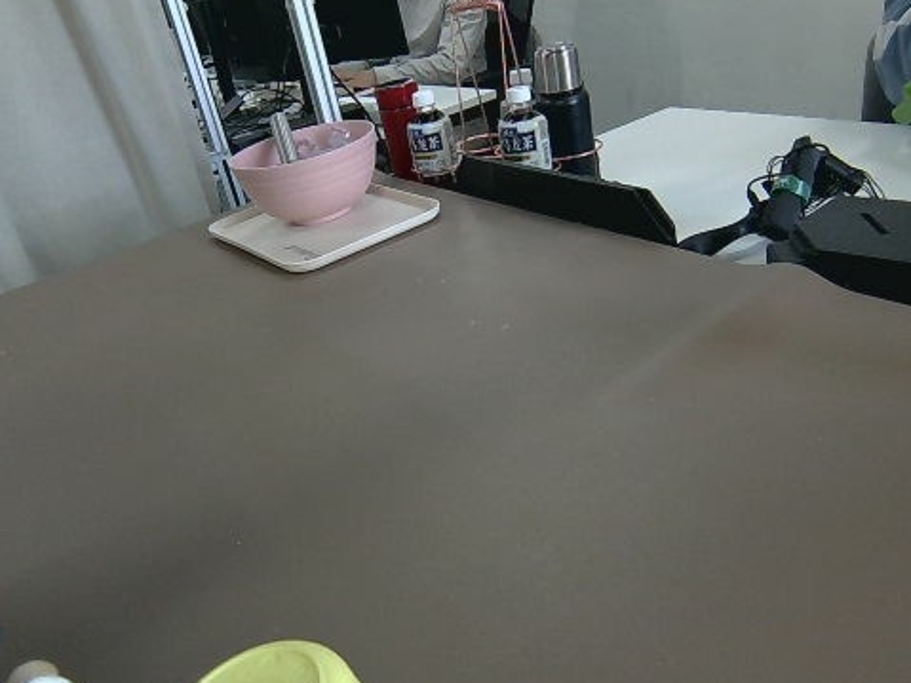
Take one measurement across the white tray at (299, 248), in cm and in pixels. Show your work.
Real size ≈ 26.4 cm
Edges: (235, 245), (436, 212)
Size in the image = √((436 - 235)² + (245 - 212)²) = 204 px
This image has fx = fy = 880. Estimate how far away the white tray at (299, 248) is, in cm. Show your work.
Distance = focal length · real size / size in the image = 880 · 26.4 / 204 = 113.9 cm
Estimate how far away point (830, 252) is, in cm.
72.5
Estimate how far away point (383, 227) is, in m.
1.09
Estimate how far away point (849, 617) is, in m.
0.42
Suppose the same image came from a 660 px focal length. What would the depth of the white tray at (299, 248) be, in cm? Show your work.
Distance = focal length · real size / size in the image = 660 · 26.4 / 204 = 85.4 cm
